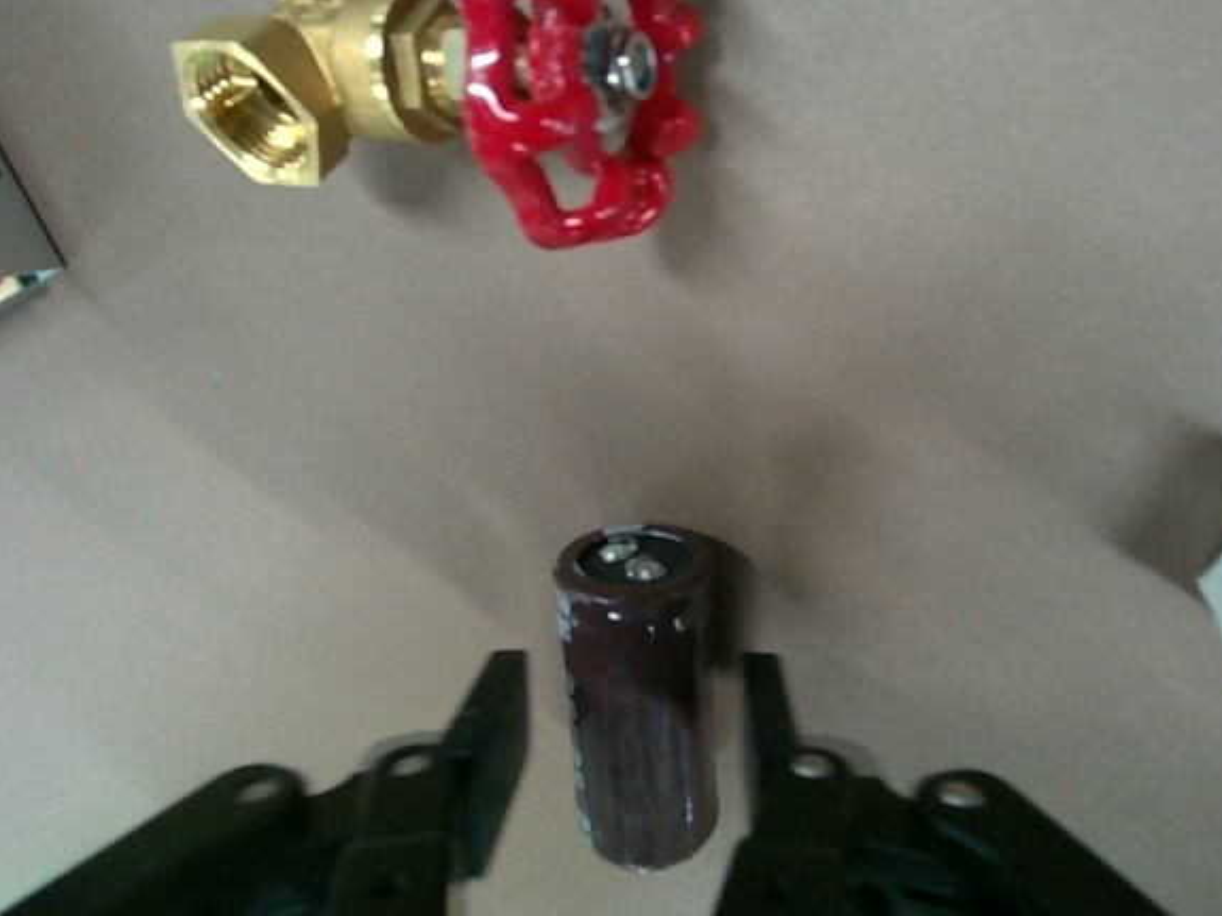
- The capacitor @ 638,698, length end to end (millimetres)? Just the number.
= 66
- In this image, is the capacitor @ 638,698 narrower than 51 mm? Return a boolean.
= true
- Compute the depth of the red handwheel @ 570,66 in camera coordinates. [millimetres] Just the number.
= 97
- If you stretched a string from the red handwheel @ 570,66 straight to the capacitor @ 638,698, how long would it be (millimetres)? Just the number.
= 103
